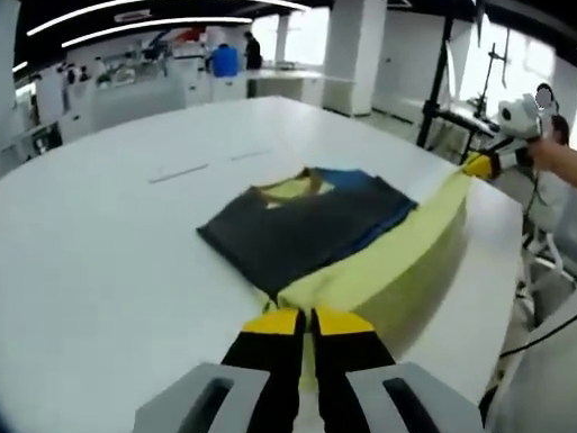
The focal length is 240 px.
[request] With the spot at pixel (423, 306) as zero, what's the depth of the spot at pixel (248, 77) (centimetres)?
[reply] About 205.3 cm
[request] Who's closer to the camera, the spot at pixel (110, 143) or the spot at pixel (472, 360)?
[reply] The spot at pixel (472, 360)
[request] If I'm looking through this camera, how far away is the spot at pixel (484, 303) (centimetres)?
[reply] About 22.0 cm
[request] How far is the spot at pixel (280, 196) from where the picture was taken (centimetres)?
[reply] About 38.1 cm
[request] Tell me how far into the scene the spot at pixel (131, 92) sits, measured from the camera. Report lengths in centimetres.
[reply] About 77.2 cm
